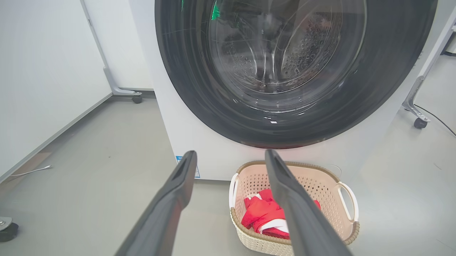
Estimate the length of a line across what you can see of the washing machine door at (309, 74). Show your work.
True span ≈ 42.9 cm
Edge pixels: (168, 74), (407, 74)
Apparent span = 407 - 168 = 239 px
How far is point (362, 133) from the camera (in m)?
0.41
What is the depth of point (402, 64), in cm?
28.1
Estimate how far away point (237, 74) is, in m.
0.40
